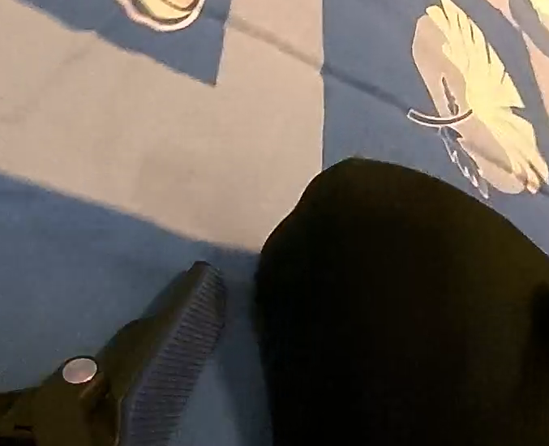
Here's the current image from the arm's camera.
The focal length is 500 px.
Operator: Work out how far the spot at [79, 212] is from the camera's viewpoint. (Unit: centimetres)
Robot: 10.8 centimetres
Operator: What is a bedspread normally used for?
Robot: It is used to cover a bed.
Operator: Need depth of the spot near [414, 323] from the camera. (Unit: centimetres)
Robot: 10.9 centimetres
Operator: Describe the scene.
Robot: A cloth with blue and grey blocks and pale yellow leaf-like or floral shapes fills the background. A large, rounded, very dark shape covers the lower right. A dark ridged part, probably a gripper finger, with a round pale spot beside it, is at the lower left.
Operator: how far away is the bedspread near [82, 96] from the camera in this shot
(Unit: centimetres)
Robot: 11.6 centimetres
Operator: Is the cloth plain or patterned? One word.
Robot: Patterned
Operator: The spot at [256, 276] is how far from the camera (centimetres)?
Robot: 13.2 centimetres
